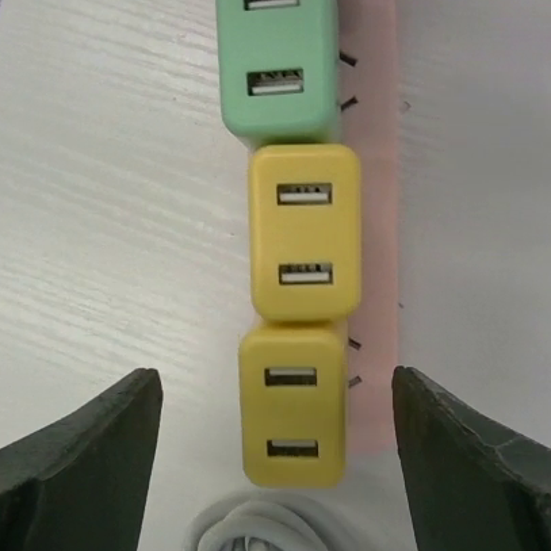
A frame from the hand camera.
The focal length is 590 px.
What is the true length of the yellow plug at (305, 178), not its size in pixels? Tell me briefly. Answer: 4.0 centimetres or so.
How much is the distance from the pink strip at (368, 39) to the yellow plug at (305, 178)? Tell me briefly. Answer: Around 9.9 centimetres, point to point.
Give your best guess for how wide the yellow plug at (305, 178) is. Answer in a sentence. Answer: I'd put it at 2.6 centimetres.
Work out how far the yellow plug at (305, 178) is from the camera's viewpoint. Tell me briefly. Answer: 13.4 centimetres from the camera.
